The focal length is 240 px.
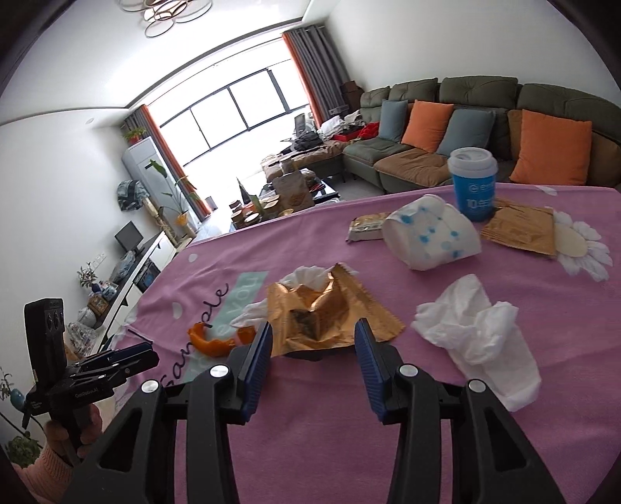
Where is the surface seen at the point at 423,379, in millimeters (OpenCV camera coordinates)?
(38, 39, 70)

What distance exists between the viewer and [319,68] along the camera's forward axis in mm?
2717

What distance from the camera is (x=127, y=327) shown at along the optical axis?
1.111 ft

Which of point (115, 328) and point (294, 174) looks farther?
point (115, 328)

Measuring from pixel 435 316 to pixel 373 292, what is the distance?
7.2 cm

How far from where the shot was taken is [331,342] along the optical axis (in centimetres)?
16.2

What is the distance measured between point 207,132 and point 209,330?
5262mm

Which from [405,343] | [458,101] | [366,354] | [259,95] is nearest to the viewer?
[366,354]

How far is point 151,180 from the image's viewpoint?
2750mm

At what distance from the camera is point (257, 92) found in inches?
151.80

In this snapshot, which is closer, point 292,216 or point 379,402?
point 379,402

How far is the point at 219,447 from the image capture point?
0.046 meters

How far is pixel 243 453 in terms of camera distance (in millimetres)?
136

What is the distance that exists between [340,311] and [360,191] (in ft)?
6.994

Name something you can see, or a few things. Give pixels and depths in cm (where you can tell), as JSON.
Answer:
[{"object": "white lid", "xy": [473, 163], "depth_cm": 19.3}, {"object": "small snack wrapper", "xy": [365, 227], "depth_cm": 27.8}, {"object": "white paper cup", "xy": [431, 237], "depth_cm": 19.5}, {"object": "flat brown packet", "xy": [520, 229]}]

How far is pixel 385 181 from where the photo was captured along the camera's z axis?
5.093ft

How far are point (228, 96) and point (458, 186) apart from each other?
17.383 feet

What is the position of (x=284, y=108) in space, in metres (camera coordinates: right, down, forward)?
(-0.576, -3.305, 4.124)
